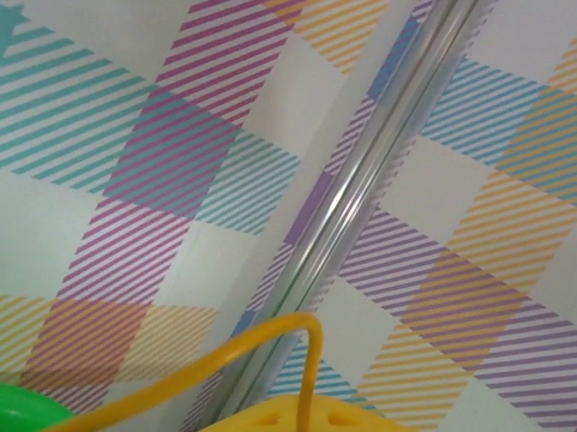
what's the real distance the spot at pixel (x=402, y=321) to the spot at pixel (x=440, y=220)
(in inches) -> approximately 4.3 in
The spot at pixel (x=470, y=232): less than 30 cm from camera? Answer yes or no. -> no
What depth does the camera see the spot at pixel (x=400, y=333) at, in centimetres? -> approximately 47.0 cm
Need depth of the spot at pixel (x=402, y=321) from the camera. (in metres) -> approximately 0.471 m
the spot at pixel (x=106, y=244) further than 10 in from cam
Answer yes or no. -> yes
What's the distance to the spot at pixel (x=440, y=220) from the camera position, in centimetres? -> approximately 46.9 cm
